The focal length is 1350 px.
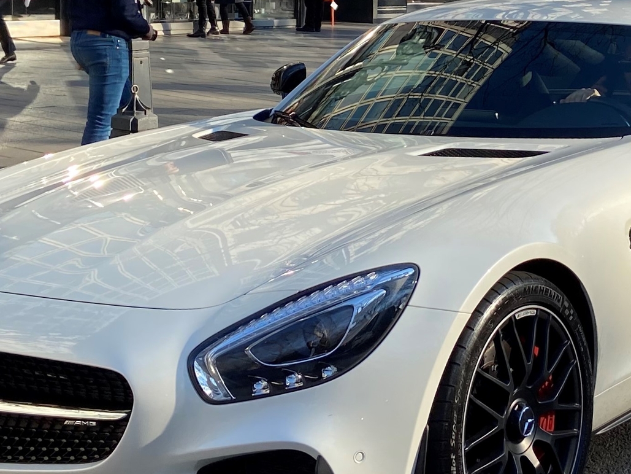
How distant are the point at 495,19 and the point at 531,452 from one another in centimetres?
197

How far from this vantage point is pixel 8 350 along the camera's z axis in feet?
10.3

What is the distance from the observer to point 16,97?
1254 centimetres

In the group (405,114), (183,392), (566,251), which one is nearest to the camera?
(183,392)

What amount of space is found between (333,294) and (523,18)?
6.88ft

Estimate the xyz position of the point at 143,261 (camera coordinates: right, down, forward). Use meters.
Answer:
(-0.43, 0.06, 3.41)

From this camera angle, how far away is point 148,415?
301 centimetres

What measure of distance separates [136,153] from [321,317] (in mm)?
1730

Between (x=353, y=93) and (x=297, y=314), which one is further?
(x=353, y=93)

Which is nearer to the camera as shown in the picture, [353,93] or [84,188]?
[84,188]

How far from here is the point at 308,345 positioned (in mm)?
3070

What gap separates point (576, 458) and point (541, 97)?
4.44 feet

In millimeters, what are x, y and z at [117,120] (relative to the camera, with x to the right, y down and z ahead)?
(-1197, -705, 8171)

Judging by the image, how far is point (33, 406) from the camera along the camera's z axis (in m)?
3.16

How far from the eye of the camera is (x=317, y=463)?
3014mm

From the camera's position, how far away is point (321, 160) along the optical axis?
13.7 feet

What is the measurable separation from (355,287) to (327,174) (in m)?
0.86

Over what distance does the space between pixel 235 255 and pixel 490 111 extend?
4.81 ft

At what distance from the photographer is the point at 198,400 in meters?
3.01

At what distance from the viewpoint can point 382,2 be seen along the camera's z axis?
2341 cm

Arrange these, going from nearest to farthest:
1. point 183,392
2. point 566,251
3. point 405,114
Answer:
1. point 183,392
2. point 566,251
3. point 405,114

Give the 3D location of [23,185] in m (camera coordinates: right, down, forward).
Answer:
(-0.93, -0.17, 4.34)

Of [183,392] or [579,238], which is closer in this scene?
[183,392]
